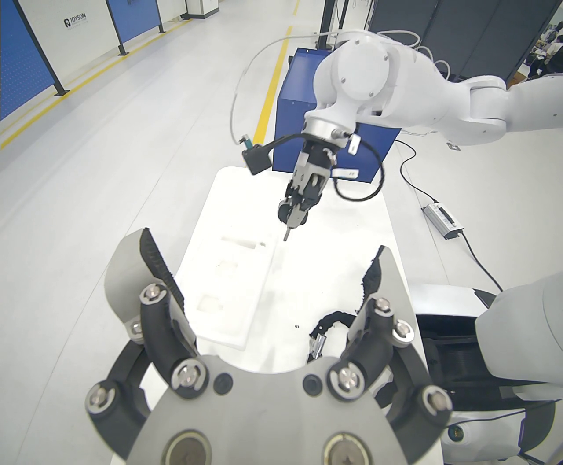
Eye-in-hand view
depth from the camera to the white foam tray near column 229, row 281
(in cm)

~48.9 cm

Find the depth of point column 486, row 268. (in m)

~1.292 m

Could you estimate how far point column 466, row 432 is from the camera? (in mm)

~527 mm

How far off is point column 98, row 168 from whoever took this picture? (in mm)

~1621 mm

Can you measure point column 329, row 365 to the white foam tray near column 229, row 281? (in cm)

~44.6 cm

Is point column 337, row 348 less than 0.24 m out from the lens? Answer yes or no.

no

